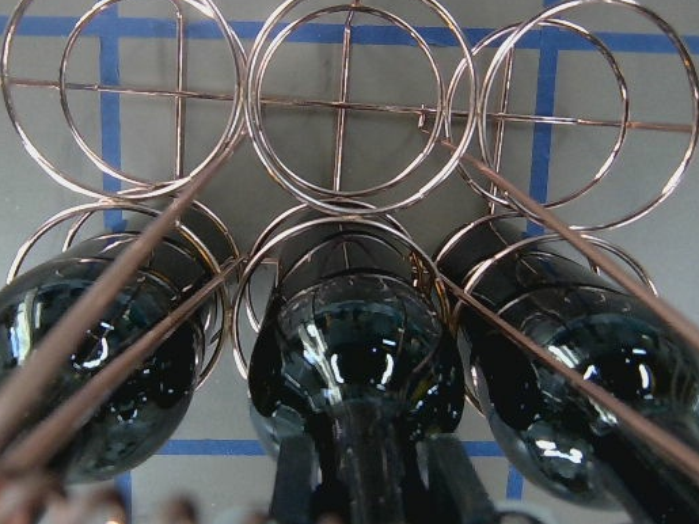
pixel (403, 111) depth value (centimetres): 33.4
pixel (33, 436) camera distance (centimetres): 15.7
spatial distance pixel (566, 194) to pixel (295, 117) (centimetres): 15.8
